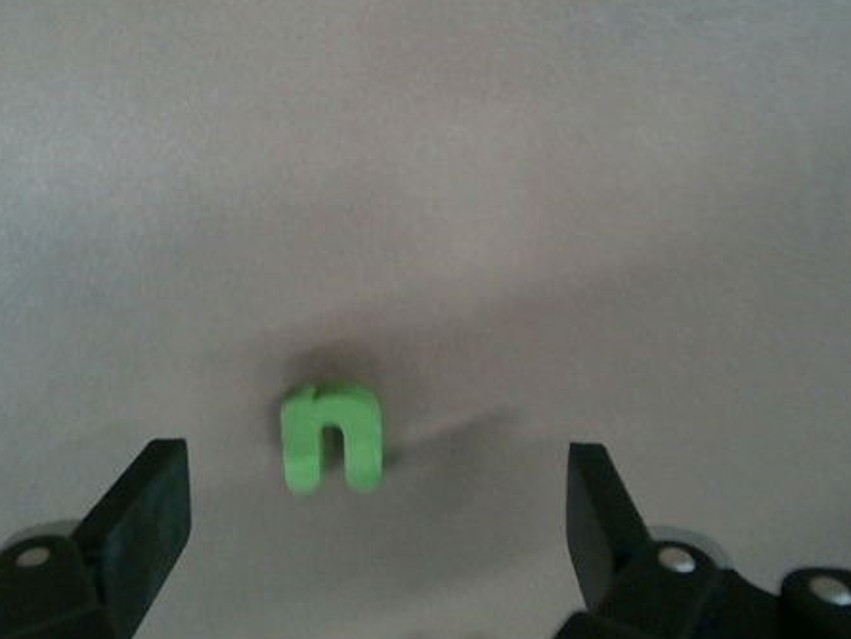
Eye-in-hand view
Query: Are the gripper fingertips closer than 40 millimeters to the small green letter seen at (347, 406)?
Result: Yes
